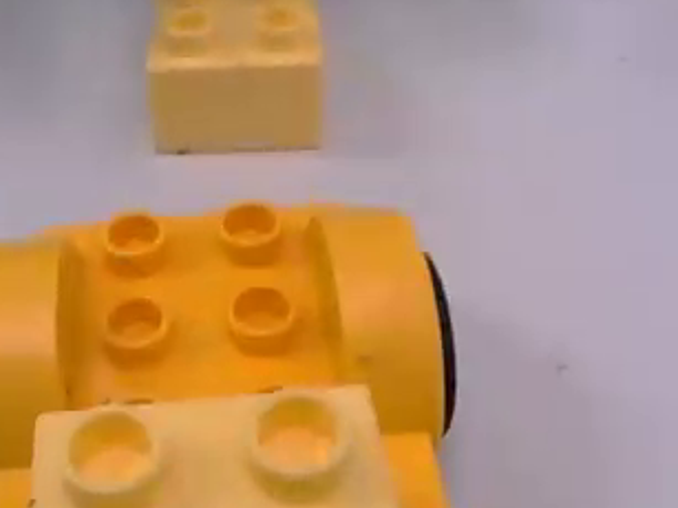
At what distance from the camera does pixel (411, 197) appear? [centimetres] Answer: 16.1 cm
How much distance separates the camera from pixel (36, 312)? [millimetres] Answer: 99 mm
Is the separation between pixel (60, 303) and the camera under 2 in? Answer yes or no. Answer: no
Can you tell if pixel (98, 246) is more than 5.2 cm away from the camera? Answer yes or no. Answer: yes
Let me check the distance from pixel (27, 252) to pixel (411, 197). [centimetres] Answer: 7.7 cm
